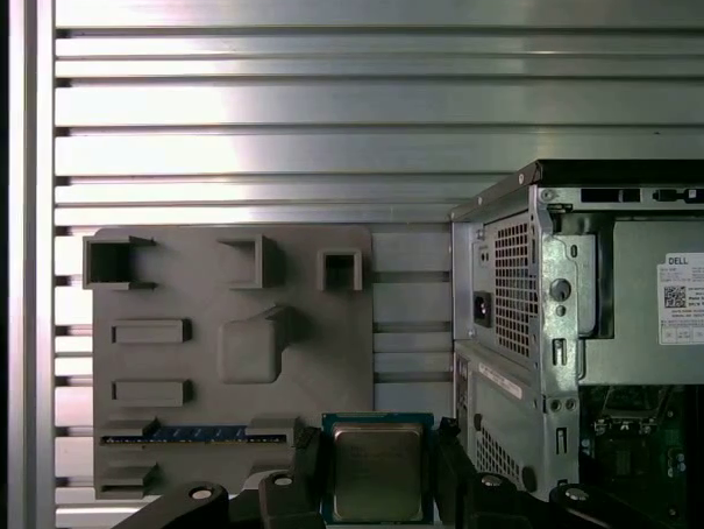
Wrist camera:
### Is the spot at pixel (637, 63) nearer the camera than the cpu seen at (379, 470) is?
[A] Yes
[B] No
B

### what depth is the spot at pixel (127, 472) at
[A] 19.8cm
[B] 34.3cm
B

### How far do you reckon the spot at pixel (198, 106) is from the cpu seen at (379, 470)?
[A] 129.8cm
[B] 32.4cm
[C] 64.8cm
B

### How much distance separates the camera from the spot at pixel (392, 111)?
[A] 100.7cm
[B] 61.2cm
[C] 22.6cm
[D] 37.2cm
D

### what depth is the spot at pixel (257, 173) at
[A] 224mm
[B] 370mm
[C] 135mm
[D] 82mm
B

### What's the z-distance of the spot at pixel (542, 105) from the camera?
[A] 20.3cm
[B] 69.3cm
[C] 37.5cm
C

